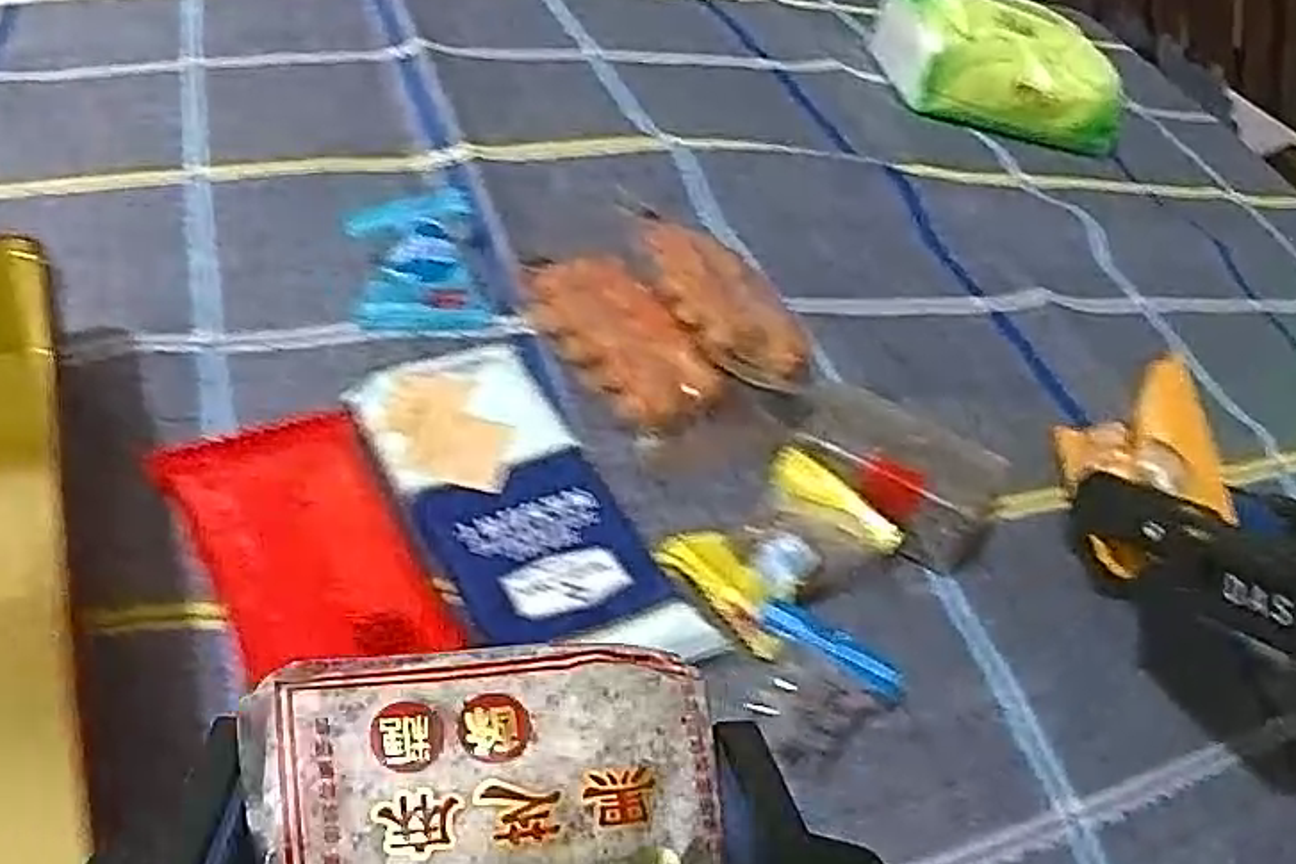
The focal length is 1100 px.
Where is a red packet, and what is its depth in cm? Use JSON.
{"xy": [293, 515], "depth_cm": 28.8}
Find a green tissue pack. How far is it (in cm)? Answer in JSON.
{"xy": [976, 57], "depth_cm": 52.3}
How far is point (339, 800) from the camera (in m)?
0.10
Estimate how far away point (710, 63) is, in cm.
55.6
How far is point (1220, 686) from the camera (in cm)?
29.5
